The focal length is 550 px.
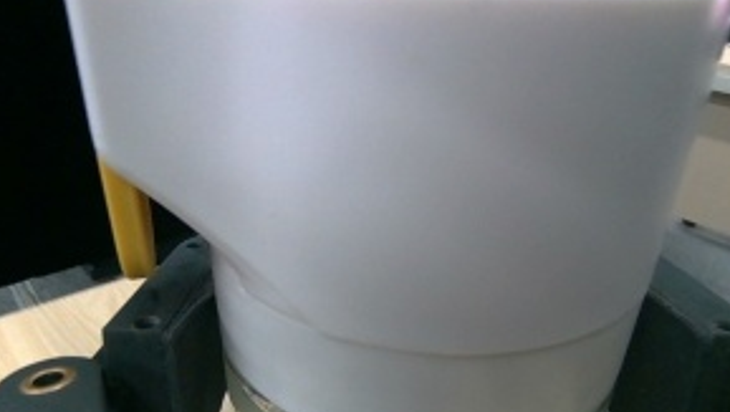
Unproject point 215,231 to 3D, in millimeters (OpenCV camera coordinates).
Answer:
(-17, 3, 63)

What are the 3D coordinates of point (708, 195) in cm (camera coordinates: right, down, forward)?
(95.1, -2.7, 152.6)

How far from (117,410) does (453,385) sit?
0.043 m

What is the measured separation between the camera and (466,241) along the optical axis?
5.5 cm

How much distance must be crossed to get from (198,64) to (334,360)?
0.036m

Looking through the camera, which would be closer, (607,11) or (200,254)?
(607,11)

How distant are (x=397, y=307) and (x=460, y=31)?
0.029 meters

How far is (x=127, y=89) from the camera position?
61 millimetres

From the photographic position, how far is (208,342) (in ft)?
0.269

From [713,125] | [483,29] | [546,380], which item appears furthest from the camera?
[713,125]

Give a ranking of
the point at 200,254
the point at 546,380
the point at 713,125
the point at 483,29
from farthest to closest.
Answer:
the point at 713,125, the point at 200,254, the point at 546,380, the point at 483,29

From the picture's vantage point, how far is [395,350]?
0.201ft

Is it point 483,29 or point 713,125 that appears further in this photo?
point 713,125

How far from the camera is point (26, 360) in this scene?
1.480 feet

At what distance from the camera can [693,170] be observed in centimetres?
154.3

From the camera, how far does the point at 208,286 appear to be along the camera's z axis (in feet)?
0.269

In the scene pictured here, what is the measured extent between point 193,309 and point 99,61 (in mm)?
35

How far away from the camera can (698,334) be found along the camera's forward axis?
0.073 meters

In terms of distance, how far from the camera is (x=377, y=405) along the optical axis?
0.214ft

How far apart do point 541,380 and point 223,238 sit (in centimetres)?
4.2

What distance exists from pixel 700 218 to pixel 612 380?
1.734 metres

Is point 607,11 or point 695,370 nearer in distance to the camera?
point 607,11

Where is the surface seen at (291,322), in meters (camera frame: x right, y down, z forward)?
(-0.009, 0.014, 0.065)
